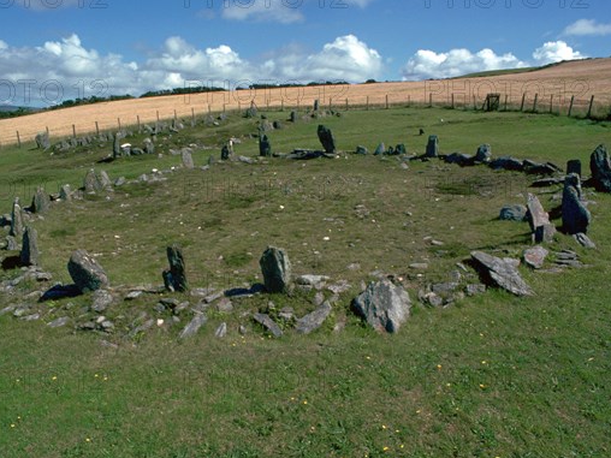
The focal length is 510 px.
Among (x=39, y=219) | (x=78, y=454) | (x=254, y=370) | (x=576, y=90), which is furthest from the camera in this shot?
(x=576, y=90)

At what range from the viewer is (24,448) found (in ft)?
29.0

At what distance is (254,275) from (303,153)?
2018 cm

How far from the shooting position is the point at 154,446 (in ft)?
28.7

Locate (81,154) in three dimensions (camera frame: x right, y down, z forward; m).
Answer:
(-20.90, -6.95, 47.08)

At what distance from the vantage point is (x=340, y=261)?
1631 cm

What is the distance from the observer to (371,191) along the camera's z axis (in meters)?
25.1

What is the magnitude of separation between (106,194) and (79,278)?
46.4 ft

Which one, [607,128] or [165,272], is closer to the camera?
[165,272]

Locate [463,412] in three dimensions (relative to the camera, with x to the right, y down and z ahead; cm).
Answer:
(289, 337, 931)

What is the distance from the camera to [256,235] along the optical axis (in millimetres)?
19691

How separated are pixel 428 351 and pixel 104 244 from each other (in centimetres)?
1398

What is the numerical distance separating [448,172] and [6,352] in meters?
22.8

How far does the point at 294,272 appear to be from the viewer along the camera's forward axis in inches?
612

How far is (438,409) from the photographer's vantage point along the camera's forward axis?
373 inches

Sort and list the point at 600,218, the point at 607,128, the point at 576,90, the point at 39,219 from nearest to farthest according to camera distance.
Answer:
the point at 600,218
the point at 39,219
the point at 607,128
the point at 576,90

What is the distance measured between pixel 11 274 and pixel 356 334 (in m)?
12.1

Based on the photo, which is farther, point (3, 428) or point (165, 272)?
point (165, 272)

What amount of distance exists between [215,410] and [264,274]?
184 inches

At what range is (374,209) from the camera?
22.0 metres

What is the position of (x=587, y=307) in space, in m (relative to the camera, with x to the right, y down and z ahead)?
(7.15, 1.98, 12.92)

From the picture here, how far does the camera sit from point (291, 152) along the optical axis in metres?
36.2

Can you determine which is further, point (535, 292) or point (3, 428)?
point (535, 292)
